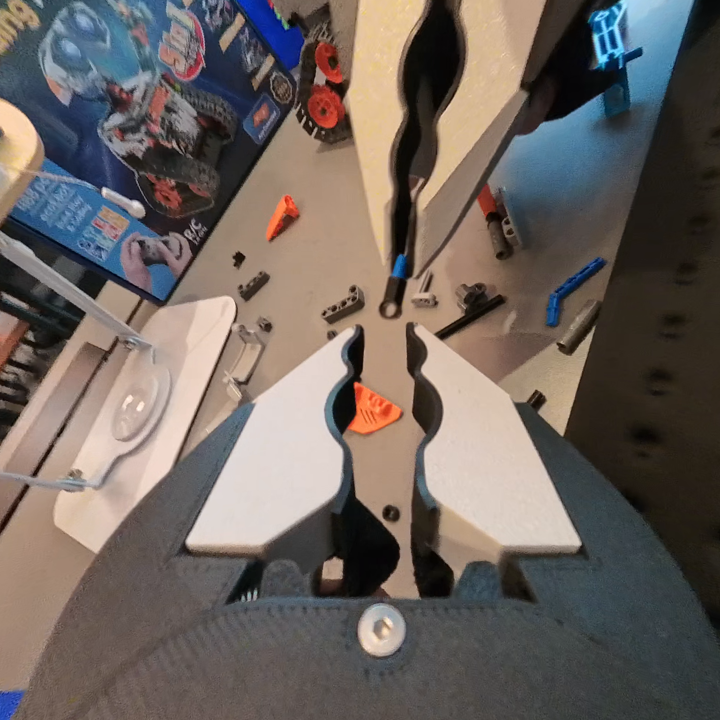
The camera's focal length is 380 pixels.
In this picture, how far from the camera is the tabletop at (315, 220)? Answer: I'd estimate 13.2 inches.
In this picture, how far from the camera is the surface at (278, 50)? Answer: I'd estimate 20.6 inches.
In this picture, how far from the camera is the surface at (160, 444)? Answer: I'd estimate 12.4 inches.
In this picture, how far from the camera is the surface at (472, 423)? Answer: I'd estimate 3.4 inches.
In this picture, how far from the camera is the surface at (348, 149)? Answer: I'd estimate 14.1 inches.
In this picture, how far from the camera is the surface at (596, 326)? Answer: I'd estimate 5.6 inches.
